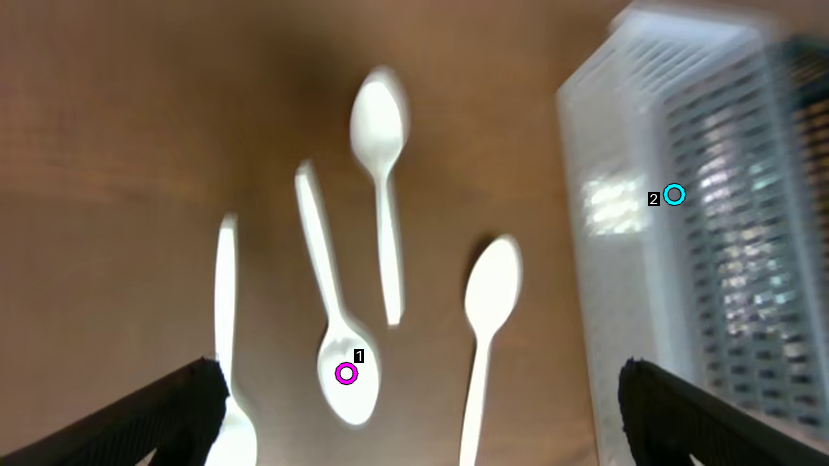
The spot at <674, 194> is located 0.358 m from the end effector's fingertips.
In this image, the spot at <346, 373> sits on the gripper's left.
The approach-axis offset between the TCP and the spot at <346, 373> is 0.132 m.
